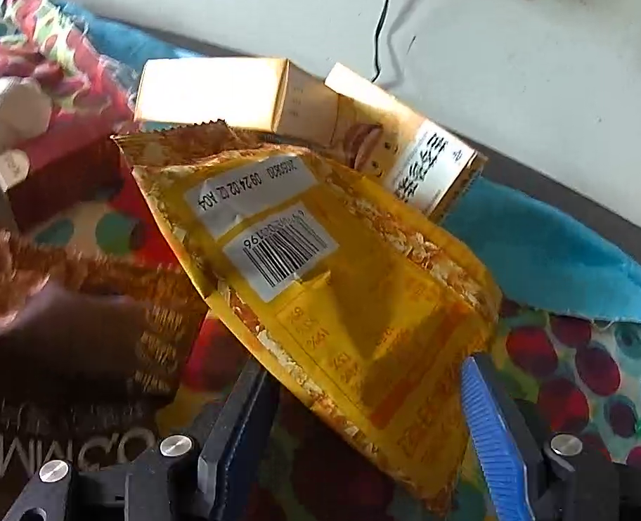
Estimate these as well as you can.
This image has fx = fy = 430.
### How much depth separates pixel (244, 426) from pixel (437, 324) (centimetres)?
Roughly 4.0 cm.

### How much depth separates pixel (285, 296) from pixel (602, 320) (centimetres)?
Roughly 8.6 cm.

### How much depth separates pixel (180, 439) from pixel (568, 190) (centimetres)?
Roughly 20.6 cm.

### How far off is pixel (341, 293) from whoever took this picture (centimetres)?
Roughly 11.7 cm.

### I'd like to know the distance between pixel (285, 296) and pixel (437, 324). Use centimetres.
Roughly 4.7 cm.

